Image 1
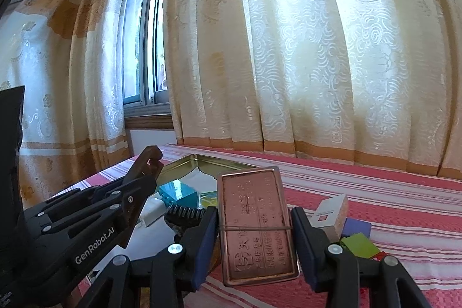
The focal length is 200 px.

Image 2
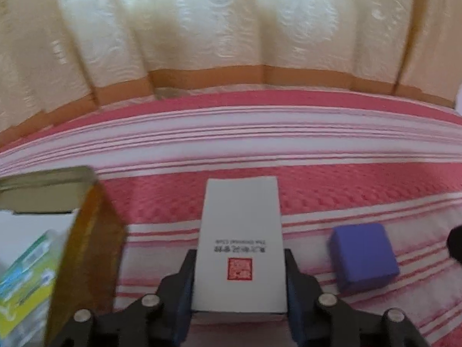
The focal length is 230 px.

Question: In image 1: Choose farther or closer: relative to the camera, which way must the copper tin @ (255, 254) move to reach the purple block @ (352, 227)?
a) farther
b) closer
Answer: a) farther

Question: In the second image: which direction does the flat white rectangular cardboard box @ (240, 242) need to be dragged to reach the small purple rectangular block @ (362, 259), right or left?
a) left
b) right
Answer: b) right

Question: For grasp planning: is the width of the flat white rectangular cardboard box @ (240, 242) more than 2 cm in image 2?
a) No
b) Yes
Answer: b) Yes

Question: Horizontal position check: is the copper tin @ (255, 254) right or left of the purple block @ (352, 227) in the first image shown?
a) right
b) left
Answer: b) left

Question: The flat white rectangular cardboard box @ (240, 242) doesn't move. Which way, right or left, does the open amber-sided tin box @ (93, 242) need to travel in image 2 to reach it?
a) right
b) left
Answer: a) right

